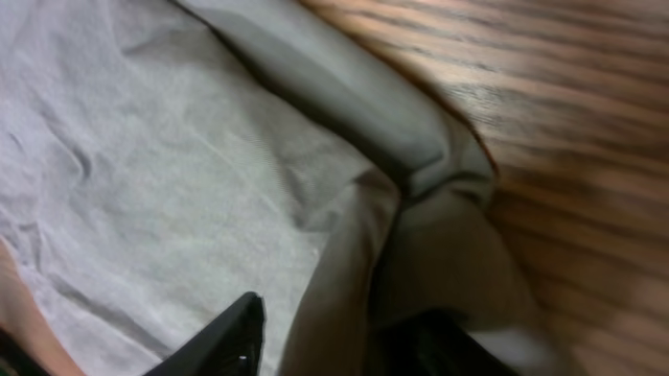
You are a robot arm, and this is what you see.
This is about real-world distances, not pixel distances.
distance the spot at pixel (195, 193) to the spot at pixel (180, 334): 3.2 in
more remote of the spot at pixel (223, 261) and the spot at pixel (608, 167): the spot at pixel (223, 261)
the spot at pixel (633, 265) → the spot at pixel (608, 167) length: 1.1 in
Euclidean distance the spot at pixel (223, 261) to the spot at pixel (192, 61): 3.1 in
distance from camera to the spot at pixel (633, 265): 3.5 in
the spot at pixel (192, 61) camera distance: 4.4 in
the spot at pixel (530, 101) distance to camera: 3.4 in
